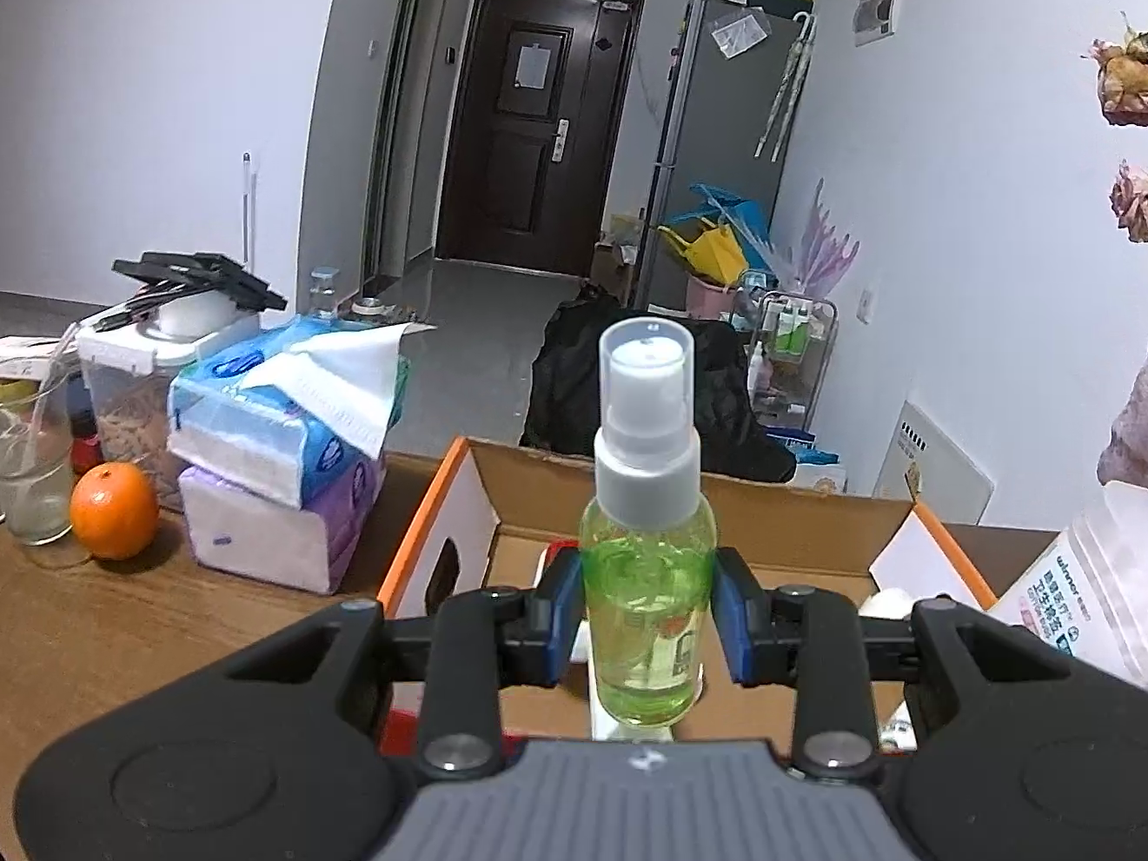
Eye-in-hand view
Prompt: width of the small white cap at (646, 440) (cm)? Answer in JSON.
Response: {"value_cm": 1.7}

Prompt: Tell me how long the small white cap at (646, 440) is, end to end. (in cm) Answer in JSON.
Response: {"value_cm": 4.1}

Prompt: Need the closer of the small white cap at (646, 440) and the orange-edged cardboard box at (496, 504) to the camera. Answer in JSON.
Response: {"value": "small white cap"}

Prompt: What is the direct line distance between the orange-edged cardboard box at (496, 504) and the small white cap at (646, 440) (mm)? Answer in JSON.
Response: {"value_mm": 337}

